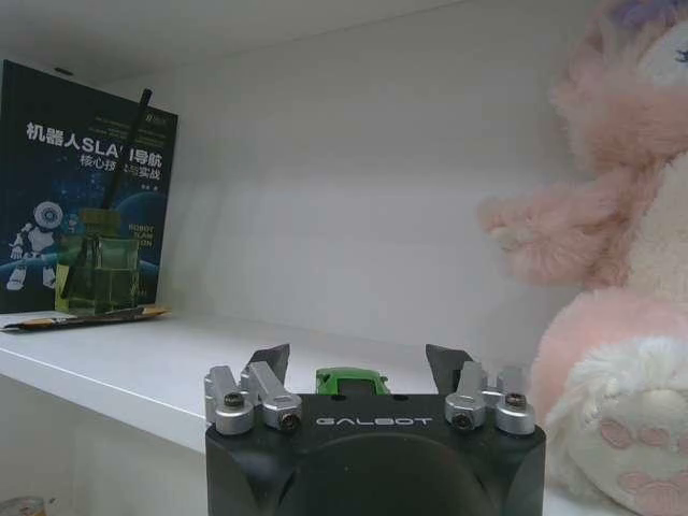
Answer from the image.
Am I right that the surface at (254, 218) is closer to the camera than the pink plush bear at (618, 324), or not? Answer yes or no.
No.
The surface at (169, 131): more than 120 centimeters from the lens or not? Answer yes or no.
No.
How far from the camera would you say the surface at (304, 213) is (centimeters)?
About 46.4 centimeters.
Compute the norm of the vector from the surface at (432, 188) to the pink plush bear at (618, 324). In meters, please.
Straight line: 0.255 meters.
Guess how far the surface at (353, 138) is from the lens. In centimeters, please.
The camera is 43.6 centimeters from the surface at (353, 138).
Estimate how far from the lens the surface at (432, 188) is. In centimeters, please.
Maybe 39.4 centimeters.
